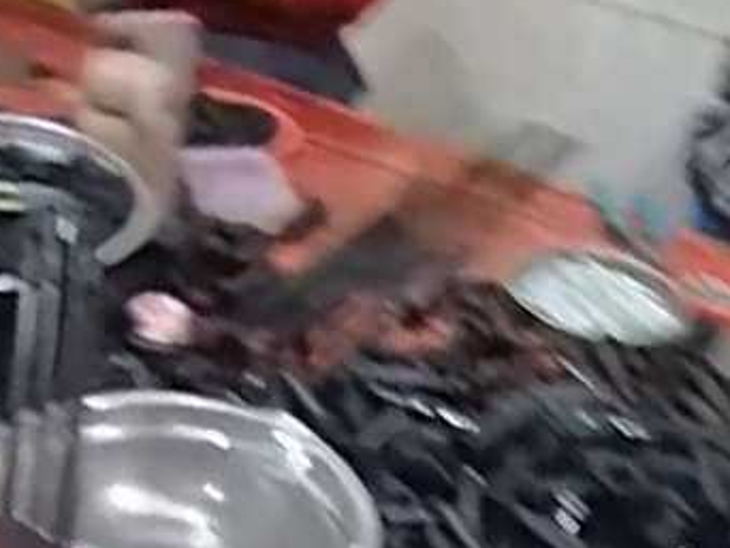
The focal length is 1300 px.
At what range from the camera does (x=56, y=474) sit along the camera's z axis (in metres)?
0.73

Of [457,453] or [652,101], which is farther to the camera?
[652,101]

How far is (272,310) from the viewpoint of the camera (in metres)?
0.95

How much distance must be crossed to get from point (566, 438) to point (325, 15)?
1.03m

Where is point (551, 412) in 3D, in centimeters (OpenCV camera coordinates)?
(11.1, 8.2, 78.9)

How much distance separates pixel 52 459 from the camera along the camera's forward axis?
2.377ft

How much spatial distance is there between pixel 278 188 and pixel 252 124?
5.61 inches

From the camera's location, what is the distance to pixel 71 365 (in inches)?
32.63

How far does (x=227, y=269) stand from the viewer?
0.97 metres

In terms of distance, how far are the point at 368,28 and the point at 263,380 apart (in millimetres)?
1575

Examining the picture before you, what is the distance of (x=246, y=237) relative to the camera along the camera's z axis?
40.28 inches

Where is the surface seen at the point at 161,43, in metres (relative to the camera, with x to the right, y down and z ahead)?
(-0.158, -0.179, 0.998)

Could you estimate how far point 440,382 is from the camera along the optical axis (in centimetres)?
84.9

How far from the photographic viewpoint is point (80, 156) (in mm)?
943

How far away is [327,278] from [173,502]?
0.30 metres

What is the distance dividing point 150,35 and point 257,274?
20.3 centimetres

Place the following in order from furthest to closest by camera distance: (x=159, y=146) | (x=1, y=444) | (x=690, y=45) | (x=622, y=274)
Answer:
(x=690, y=45)
(x=622, y=274)
(x=159, y=146)
(x=1, y=444)

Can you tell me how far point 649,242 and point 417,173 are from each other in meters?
0.21

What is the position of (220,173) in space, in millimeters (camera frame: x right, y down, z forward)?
(-126, -88, 1132)

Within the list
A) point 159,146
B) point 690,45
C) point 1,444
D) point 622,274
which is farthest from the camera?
point 690,45

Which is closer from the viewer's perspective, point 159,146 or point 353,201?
point 159,146

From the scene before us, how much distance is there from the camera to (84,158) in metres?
0.94

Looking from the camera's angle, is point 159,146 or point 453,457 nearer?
point 453,457
